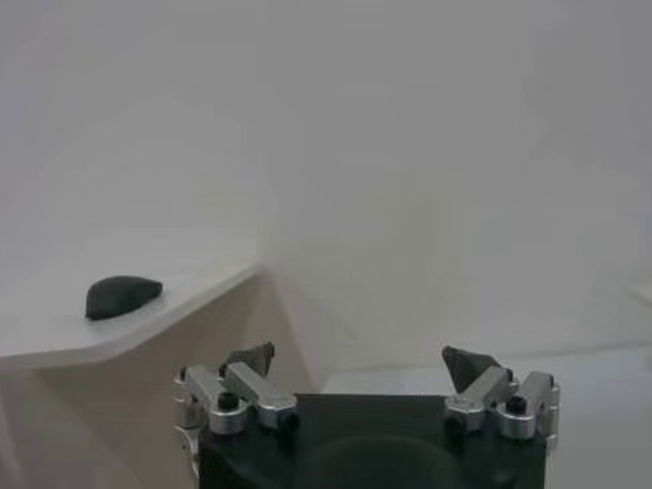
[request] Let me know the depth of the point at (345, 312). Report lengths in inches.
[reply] 27.5 in.
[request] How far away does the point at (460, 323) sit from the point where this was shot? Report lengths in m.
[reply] 0.655 m.
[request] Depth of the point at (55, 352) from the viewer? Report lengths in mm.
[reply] 412 mm.
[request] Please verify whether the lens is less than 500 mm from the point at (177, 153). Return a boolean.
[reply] False
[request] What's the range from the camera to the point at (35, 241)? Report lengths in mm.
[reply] 811 mm.
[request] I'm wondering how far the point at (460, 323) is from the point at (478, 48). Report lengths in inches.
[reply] 15.3 in.
